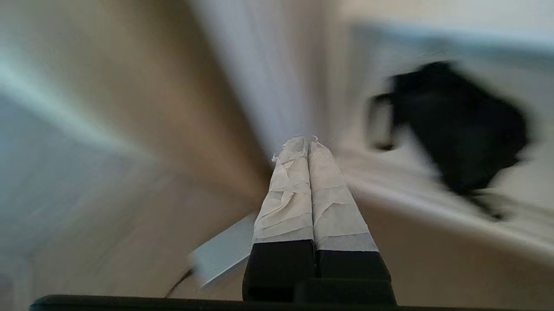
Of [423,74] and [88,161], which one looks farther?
[88,161]

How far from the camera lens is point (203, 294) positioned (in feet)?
2.60

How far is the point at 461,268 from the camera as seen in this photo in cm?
72.0

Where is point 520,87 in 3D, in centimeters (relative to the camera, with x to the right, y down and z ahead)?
(71.8, -21.0, 82.1)

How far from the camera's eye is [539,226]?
670 mm

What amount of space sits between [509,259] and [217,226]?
80.0 centimetres

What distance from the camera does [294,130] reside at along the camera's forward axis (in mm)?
608

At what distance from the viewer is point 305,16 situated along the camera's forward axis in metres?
0.39

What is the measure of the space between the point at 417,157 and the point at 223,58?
0.60m

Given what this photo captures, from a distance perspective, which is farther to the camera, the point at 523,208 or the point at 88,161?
the point at 88,161

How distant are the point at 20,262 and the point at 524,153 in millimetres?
1581

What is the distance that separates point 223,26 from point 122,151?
2.890ft

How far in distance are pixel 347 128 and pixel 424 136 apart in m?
0.22

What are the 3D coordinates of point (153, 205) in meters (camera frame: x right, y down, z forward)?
(-0.423, 0.160, 0.966)

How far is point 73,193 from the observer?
1.05 metres

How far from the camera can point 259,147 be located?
0.74 meters

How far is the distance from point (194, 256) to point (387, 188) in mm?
573

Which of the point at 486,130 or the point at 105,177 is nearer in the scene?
the point at 486,130

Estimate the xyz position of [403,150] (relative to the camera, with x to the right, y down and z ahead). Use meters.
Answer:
(0.363, -0.024, 0.808)

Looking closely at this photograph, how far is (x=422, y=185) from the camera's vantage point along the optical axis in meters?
0.76

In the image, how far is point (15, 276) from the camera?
3.020 ft
